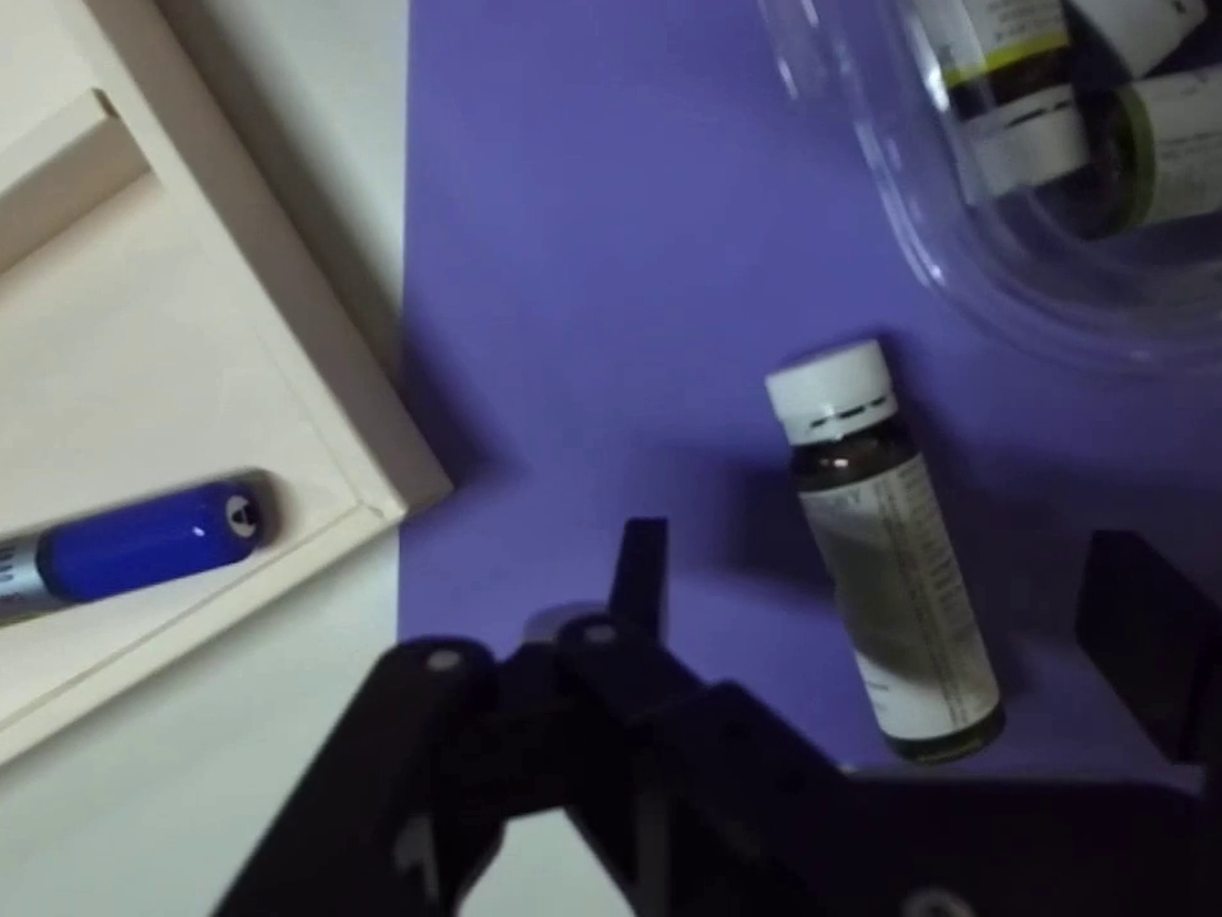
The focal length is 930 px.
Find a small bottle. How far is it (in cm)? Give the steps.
Location: (909, 599)
Edge pixels: (818, 355), (959, 757)
Size in pixels = √((959 - 818)² + (757 - 355)²) = 426 px
Actual size ≈ 7.9 cm
Distance from the camera = focal length × actual size / size in pixels = 930 × 7.9 / 426 = 17.2 cm
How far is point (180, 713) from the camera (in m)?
0.211
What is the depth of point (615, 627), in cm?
12.1
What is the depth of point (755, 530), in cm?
19.2
